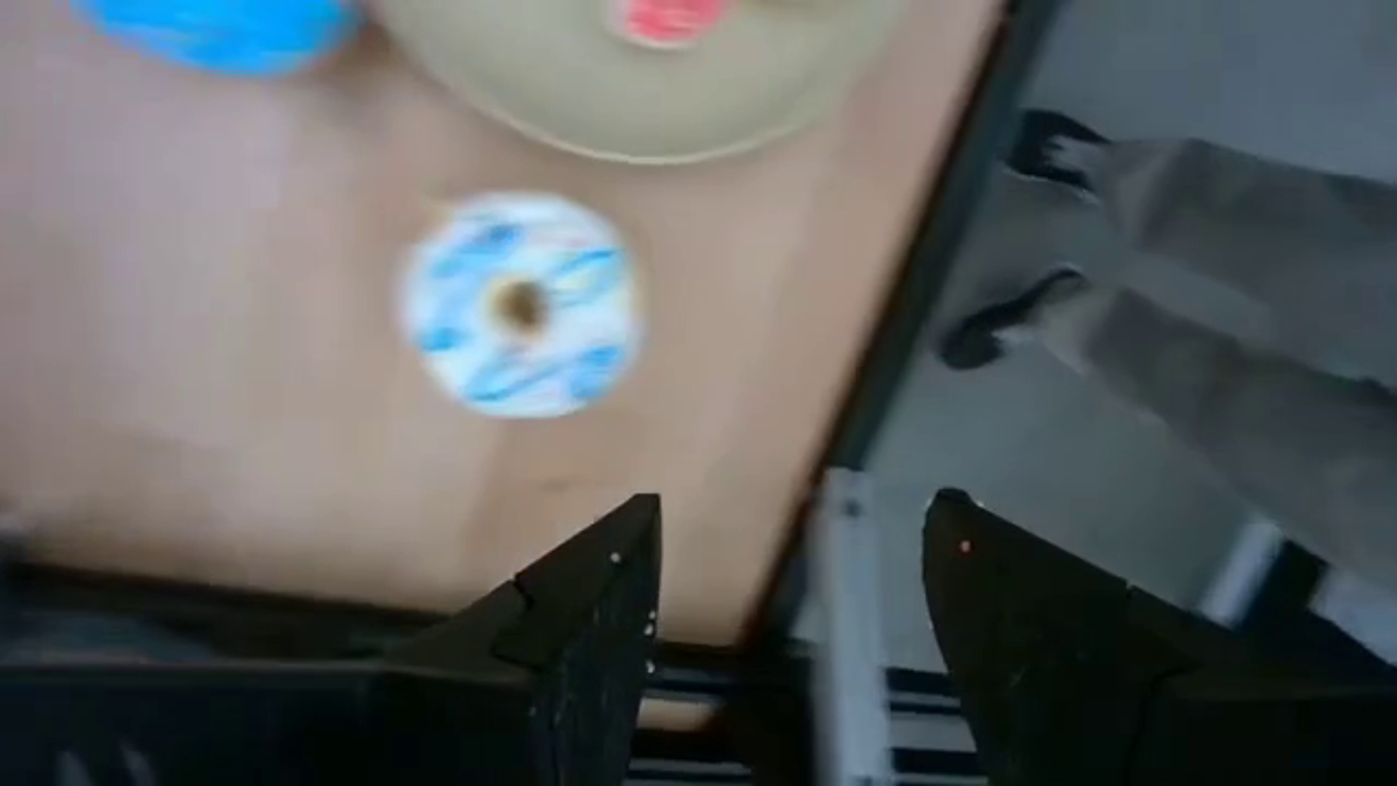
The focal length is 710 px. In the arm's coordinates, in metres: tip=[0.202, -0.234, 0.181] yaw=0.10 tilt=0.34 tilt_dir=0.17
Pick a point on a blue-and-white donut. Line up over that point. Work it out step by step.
Blue-and-white donut: pixel (520, 308)
Where the gripper would land: (588, 321)
Offset right in the picture ≈ -0.022 m
Offset up in the picture ≈ 0.004 m
Picture right, in the arm's axes = (cos(yaw), sin(yaw)) = (cos(0.10), sin(0.10)) = (0.995, 0.100)
Picture up, in the arm's axes = (-sin(yaw), cos(yaw)) = (-0.100, 0.995)
Move = offset right · picture right + offset up · picture up = -0.022 · (0.995, 0.100) + 0.004 · (-0.100, 0.995) = (-0.022, 0.002) m
Target = tip + move = (0.202, -0.234) + (-0.022, 0.002) = (0.180, -0.232) m
Length of the move = √((-0.022)² + 0.002²) = 0.022 m
Lined up already (within 0.02 m)? 0.022 ≥ 0.02, so no
